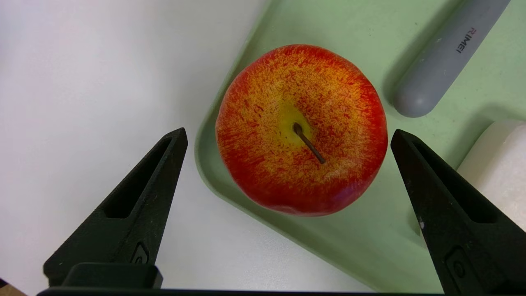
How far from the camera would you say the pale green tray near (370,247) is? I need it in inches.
Its depth is about 6.9 inches.

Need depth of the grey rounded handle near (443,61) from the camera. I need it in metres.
It's about 0.139 metres away.

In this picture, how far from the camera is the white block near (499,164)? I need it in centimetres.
Depth: 13.6 centimetres.

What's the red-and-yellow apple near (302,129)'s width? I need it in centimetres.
I'd estimate 6.8 centimetres.

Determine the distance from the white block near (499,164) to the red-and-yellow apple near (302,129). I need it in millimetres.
My estimate is 109 millimetres.

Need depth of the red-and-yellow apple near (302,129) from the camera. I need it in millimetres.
That's 113 millimetres.

